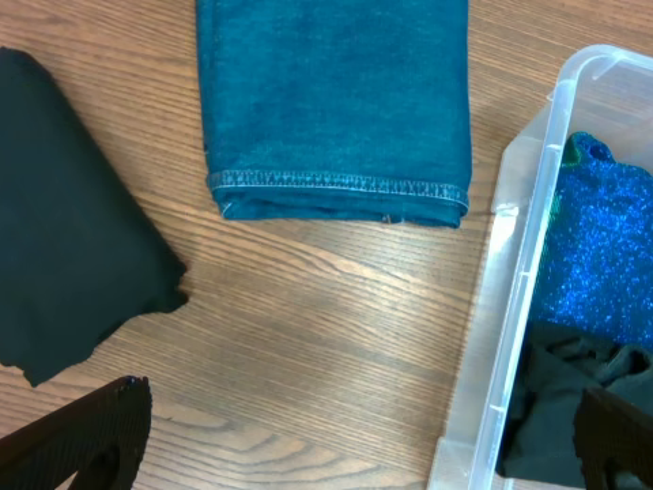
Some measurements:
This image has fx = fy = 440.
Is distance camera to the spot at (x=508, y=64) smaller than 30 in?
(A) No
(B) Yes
(B) Yes
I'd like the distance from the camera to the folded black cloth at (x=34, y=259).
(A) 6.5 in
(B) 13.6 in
(B) 13.6 in
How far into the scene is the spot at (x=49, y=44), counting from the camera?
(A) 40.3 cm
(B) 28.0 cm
(A) 40.3 cm
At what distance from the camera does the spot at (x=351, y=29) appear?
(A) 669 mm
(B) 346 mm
(B) 346 mm
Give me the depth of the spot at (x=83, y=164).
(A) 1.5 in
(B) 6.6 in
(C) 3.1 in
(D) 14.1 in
(D) 14.1 in
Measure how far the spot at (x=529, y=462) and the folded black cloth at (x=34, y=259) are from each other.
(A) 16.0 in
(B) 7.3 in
(A) 16.0 in
